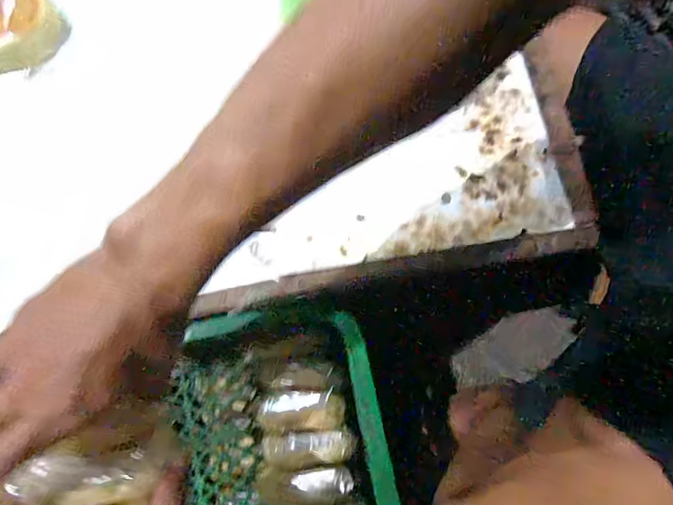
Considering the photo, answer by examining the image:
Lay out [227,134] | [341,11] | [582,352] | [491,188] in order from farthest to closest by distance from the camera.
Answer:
[491,188] > [582,352] > [227,134] > [341,11]

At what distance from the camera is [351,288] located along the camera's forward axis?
1.328ft

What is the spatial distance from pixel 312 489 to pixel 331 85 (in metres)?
0.376

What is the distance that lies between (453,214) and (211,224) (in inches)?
10.79

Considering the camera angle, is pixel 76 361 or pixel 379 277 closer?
pixel 76 361

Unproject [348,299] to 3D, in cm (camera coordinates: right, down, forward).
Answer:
(1.2, 4.5, 40.6)

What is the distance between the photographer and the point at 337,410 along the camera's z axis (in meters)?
0.434

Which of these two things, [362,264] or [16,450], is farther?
[362,264]

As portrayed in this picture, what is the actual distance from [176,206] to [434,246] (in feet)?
0.868

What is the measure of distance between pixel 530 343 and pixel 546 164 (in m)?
0.173

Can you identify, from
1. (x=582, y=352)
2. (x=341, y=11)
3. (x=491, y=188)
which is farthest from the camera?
(x=491, y=188)

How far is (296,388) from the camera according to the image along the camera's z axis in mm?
435

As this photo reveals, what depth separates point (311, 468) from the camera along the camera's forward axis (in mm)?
417

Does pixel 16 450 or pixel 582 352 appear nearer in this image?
pixel 16 450

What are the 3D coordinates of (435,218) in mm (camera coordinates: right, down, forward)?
(96, -32, 415)

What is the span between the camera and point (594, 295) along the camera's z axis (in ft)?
1.222

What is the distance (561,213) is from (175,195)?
0.348 metres

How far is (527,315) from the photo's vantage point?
1.264 ft

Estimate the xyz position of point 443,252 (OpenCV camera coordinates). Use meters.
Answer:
(0.101, 0.000, 0.403)

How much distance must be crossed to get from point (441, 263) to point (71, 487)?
32.1 centimetres

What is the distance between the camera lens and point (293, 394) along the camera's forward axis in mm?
433

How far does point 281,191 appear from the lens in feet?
0.663

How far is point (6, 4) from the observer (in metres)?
0.439
